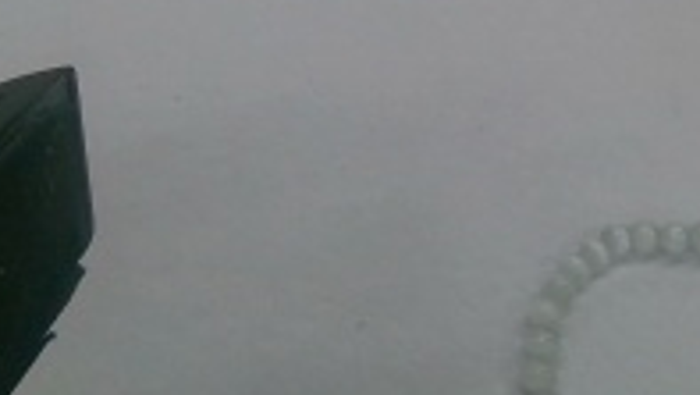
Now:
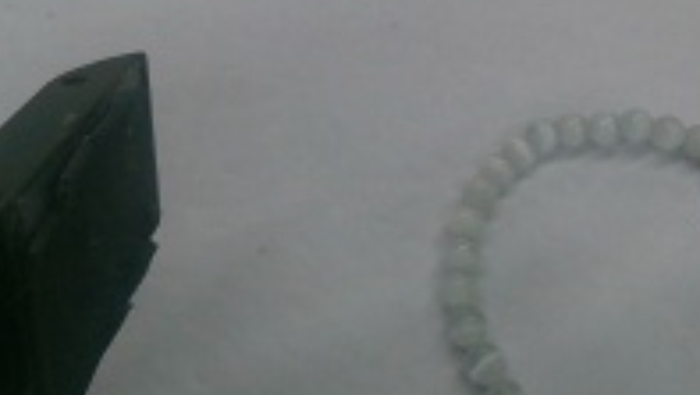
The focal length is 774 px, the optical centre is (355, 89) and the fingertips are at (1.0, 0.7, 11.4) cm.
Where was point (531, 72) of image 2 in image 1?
[606, 180]
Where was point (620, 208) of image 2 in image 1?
[689, 312]
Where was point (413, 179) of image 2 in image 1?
[496, 270]
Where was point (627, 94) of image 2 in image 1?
[696, 207]
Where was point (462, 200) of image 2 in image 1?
[541, 293]
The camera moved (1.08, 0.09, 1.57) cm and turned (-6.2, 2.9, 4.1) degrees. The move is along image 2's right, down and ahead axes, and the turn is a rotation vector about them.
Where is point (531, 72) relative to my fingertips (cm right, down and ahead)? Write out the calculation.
Match in image 1: (606, 180)
Lens distortion: small
With the camera's turn undone = (606, 180) rotated by (6.2, -2.9, -4.1) degrees = (565, 79)
Shift in x = 565 − 531 = 34 px
Pixels from centre = 565 − 355 = 210 px
Depth = (focal length × move right − pixels from centre × move ahead) / shift = (774 × 1.08 − 210 × 1.57) / 34 = (835.92 − 329.7) / 34 = 506.22 / 34 = 14.9 cm
Right of the camera = (x − centre x) × depth / focal length = (531 − 355) × 14.9 / 774 = 3.4 cm
Down from the camera = (y − centre y) × depth / focal length = (72 − 89) × 14.9 / 774 = -0.3 cm
Offset = (right, down, depth) − fingertips = (3.4, -0.3, 14.9) − (1.0, 0.7, 11.4) = (2.4, -1.0, 3.5) cm
Between the fingers? no
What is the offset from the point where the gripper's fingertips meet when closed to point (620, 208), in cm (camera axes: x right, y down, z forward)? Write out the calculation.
Match in image 1: (689, 312)
Lens distortion: small
With the camera's turn undone = (689, 312) rotated by (6.2, -2.9, -4.1) degrees = (648, 198)
Shift in x = 648 − 620 = 28 px
Pixels from centre = 648 − 355 = 293 px
Depth = (focal length × move right − pixels from centre × move ahead) / shift = (774 × 1.08 − 293 × 1.57) / 28 = (835.92 − 460.01) / 28 = 375.91 / 28 = 13.4 cm
Right of the camera = (x − centre x) × depth / focal length = (620 − 355) × 13.4 / 774 = 4.6 cm
Down from the camera = (y − centre y) × depth / focal length = (208 − 89) × 13.4 / 774 = 2.1 cm
Offset = (right, down, depth) − fingertips = (4.6, 2.1, 13.4) − (1.0, 0.7, 11.4) = (3.6, 1.4, 2.0) cm
Between the fingers? no
